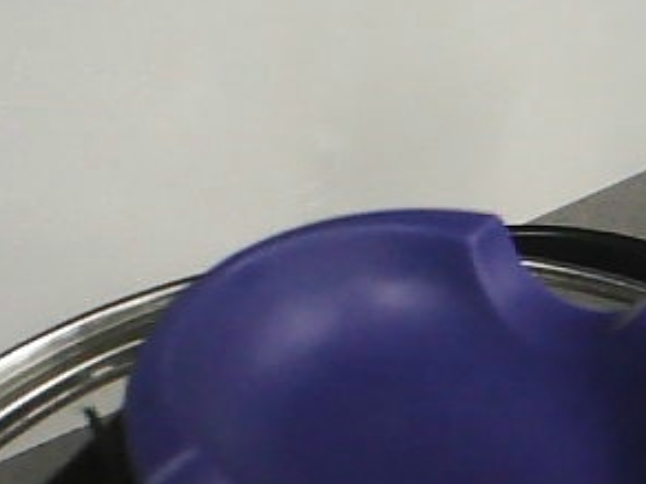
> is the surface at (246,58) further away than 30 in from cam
no
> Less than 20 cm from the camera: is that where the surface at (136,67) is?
no
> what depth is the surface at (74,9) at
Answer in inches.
Roughly 18.7 in.
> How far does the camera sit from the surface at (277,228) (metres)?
0.588 m from the camera.
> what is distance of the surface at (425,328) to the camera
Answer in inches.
The camera is 4.7 in from the surface at (425,328).
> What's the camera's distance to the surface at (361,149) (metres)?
It's about 0.604 m away.
